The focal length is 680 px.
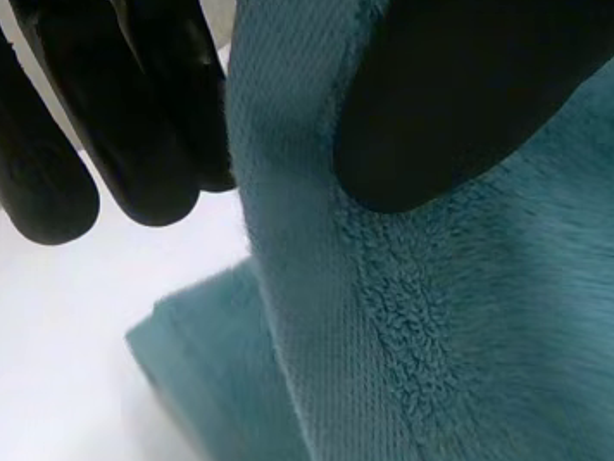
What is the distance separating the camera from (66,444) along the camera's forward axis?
297 mm

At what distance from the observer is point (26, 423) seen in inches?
12.74

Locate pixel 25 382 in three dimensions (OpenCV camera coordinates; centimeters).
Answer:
(-15.4, 8.3, 35.5)

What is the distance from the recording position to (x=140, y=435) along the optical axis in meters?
0.277

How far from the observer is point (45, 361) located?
1.181 feet

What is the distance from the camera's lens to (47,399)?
33.1cm

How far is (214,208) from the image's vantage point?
0.407 meters

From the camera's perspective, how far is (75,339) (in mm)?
365

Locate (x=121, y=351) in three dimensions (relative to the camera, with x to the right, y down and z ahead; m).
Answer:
(-0.093, 0.061, 0.333)

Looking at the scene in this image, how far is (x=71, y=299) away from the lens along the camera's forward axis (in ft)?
1.325

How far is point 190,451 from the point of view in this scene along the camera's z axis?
25.7 cm
